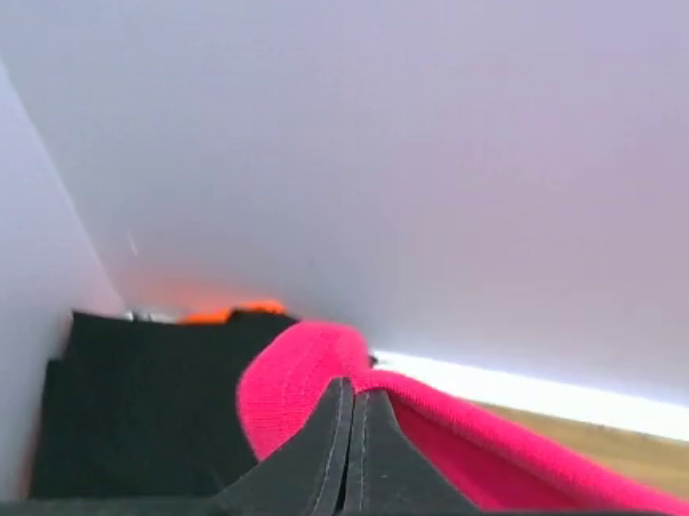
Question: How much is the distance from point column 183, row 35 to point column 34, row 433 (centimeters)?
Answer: Roughly 36.5 centimeters in a straight line.

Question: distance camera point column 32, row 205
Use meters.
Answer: About 0.518 meters.

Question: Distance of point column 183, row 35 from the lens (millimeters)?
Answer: Close to 425 millimeters.

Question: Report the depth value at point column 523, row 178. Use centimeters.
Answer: About 44.9 centimeters.

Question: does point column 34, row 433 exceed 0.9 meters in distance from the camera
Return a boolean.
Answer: false

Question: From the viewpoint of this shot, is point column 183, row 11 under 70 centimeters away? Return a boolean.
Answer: true

